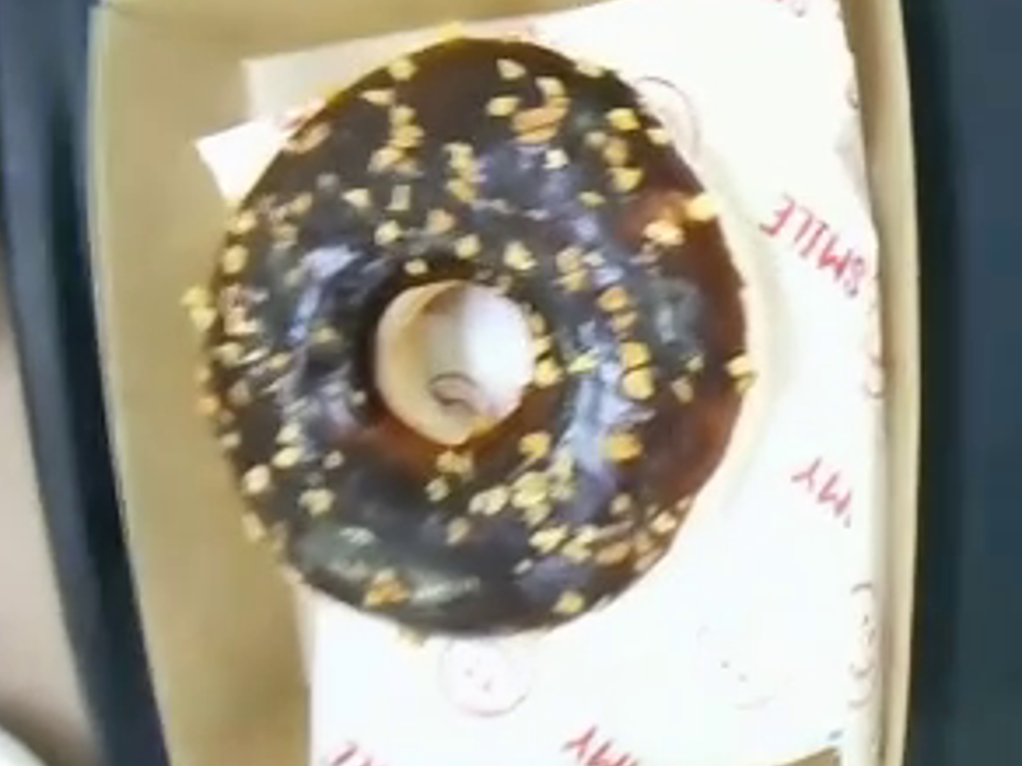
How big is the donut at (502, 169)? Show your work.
Real span ≈ 9.0 cm
Edges: (336, 598), (619, 74)
Span in the image = √((619 − 336)² + (598 − 74)²) = 596 px
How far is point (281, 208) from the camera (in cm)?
18.2
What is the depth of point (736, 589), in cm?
20.1
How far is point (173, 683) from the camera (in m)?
0.218
